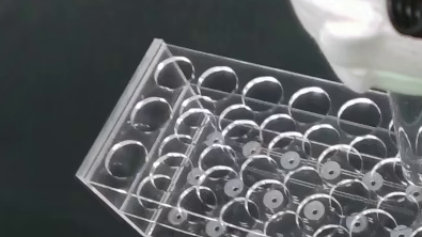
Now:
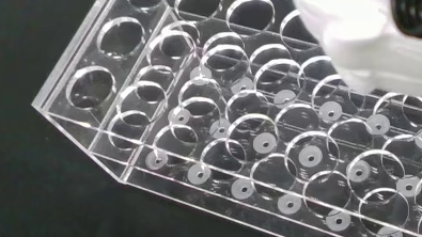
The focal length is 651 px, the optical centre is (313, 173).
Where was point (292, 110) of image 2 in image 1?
[298, 172]
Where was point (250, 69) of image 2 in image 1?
[261, 137]
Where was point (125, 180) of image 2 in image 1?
[149, 235]
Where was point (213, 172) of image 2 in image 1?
[229, 227]
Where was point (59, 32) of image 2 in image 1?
[87, 103]
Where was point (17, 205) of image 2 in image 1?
out of view
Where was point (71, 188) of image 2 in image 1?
out of view
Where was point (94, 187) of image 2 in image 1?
out of view
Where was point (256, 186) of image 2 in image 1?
out of view
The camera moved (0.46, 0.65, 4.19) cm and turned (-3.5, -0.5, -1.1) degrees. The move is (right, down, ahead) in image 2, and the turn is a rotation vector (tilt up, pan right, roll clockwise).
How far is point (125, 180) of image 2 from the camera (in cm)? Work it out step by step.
In image 1: (149, 235)
Lens distortion: small
With the camera's turn undone = (149, 235) rotated by (3.5, 0.5, 1.1) degrees = (155, 192)
Parallax in x = 155 - 125 = 30 px
Pixels from centre = 155 - 313 = -158 px
Depth = (focal length × move right - pixels from centre × move ahead) / parallax = (651 × 0.46 - (-158) × 4.19) / 30 = (299.46 - (-662.02)) / 30 = 961.48 / 30 = 32.0 cm
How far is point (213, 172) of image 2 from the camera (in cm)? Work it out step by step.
In image 1: (229, 227)
Lens distortion: small
With the camera's turn undone = (229, 227) rotated by (3.5, 0.5, 1.1) degrees = (234, 186)
Parallax in x = 234 - 213 = 21 px
Pixels from centre = 234 - 313 = -79 px
Depth = (focal length × move right - pixels from centre × move ahead) / parallax = (651 × 0.46 - (-79) × 4.19) / 21 = (299.46 - (-331.01)) / 21 = 630.47 / 21 = 30.0 cm
